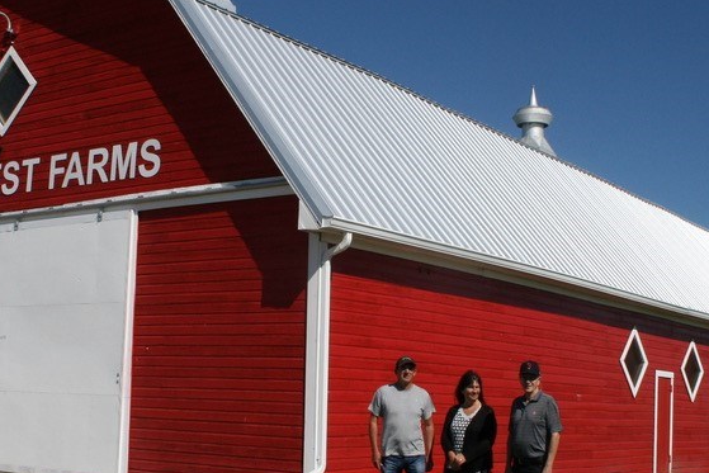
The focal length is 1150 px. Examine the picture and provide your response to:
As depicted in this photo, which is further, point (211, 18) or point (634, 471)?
point (634, 471)

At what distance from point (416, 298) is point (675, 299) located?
9122 millimetres

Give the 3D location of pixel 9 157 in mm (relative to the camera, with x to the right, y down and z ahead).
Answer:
(-4967, -1133, 16375)

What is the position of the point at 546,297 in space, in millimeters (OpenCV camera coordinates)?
(2908, 926, 17479)

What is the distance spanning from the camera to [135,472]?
14004 millimetres

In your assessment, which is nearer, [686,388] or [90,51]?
[90,51]

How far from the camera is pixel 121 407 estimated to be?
14.2 meters

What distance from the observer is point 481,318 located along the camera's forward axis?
1565 centimetres

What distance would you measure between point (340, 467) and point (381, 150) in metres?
4.67

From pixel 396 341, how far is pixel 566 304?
16.9 ft

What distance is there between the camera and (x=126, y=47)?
15168 mm

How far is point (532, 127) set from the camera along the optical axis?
2937cm

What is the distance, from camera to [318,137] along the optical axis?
1425 cm

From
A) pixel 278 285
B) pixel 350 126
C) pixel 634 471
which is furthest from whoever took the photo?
pixel 634 471

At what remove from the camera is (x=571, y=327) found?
18.3m

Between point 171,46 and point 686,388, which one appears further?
point 686,388

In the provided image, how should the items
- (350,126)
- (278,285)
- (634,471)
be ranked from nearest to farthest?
(278,285), (350,126), (634,471)

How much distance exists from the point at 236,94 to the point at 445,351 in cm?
425

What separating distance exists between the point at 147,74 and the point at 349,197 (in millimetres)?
3514

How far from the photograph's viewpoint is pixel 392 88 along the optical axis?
1911cm

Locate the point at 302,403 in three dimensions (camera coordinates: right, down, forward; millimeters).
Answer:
(-580, 1863, 12703)

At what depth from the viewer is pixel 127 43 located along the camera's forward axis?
1515cm

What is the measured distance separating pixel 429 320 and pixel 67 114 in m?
5.77
